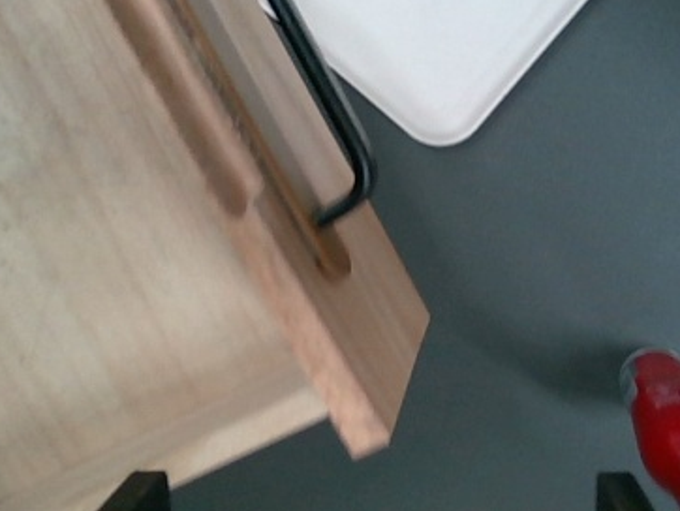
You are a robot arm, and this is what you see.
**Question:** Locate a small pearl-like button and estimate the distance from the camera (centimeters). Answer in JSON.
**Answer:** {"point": null, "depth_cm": null}

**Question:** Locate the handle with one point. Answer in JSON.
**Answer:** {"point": [286, 15]}

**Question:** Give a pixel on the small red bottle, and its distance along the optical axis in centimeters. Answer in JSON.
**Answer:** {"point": [679, 448], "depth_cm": 41.3}

